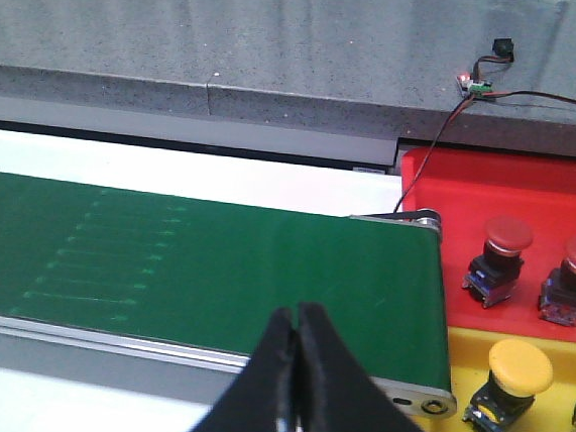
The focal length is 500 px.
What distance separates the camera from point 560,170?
55.0cm

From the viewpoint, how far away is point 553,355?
37.8 centimetres

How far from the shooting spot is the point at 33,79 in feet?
1.932

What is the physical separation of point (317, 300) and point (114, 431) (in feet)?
0.560

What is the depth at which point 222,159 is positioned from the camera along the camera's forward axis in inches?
24.18

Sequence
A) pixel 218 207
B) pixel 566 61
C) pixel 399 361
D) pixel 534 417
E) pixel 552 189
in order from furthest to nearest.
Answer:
pixel 566 61, pixel 552 189, pixel 218 207, pixel 534 417, pixel 399 361

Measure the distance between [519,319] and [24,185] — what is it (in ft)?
1.485

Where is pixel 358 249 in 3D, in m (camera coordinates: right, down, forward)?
(0.056, 0.027, 0.396)

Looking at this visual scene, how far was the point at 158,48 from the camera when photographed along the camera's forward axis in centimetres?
62.4

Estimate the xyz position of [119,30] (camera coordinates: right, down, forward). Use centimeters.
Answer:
(-22.4, -24.6, 66.5)

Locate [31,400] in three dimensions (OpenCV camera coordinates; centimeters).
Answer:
(-19.0, 13.6, 37.5)

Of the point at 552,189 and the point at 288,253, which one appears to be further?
the point at 552,189

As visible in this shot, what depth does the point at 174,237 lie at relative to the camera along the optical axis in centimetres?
40.4

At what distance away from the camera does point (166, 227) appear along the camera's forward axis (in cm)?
41.3

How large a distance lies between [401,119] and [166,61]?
288 millimetres

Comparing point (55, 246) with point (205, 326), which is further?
point (55, 246)

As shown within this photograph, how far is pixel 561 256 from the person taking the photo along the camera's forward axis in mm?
489

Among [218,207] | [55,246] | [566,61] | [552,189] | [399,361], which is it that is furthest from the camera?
[566,61]

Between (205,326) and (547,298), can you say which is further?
(547,298)

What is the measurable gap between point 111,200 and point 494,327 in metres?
0.334

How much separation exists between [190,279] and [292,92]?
0.264m

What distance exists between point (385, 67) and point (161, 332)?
1.381 ft

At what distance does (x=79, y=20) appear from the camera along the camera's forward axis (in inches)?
27.18
